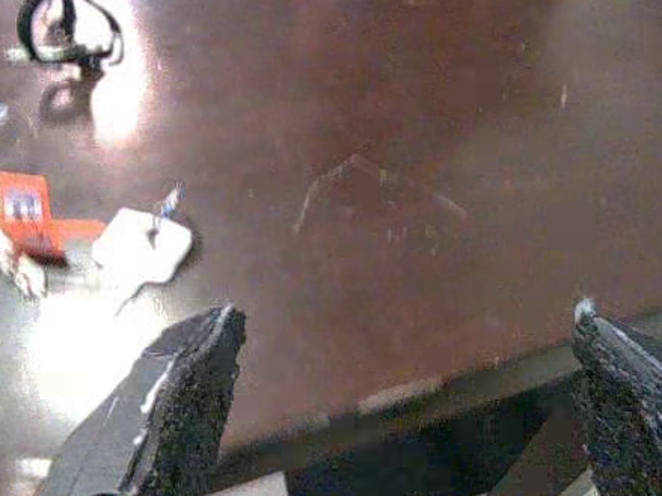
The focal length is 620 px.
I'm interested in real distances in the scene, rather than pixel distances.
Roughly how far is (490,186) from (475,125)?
3.3 centimetres

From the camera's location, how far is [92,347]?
0.541ft

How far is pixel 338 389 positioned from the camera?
0.537 ft

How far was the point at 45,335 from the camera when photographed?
16.5 cm

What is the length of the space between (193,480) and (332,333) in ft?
0.290

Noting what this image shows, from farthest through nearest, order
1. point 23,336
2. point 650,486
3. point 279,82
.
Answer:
1. point 279,82
2. point 23,336
3. point 650,486

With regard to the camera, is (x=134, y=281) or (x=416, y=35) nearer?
(x=134, y=281)

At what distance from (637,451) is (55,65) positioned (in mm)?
243

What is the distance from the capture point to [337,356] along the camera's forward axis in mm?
170

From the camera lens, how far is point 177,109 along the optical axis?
0.762 feet

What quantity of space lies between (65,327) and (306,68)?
5.74 inches

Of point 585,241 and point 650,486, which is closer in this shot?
point 650,486

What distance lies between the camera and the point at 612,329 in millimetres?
102

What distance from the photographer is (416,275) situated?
190 millimetres

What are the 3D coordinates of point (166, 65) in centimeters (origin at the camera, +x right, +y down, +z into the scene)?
(-6.9, -7.6, 25.0)

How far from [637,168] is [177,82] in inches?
7.09

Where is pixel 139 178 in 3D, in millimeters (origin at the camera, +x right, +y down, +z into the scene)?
(-66, -24, 206)

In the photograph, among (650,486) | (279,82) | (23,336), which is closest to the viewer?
(650,486)

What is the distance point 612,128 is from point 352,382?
155mm

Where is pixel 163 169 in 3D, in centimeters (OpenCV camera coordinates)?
(-5.8, -2.7, 21.0)

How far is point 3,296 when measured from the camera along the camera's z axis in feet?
0.563

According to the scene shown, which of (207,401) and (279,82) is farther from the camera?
(279,82)

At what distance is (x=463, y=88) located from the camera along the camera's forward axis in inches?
9.97
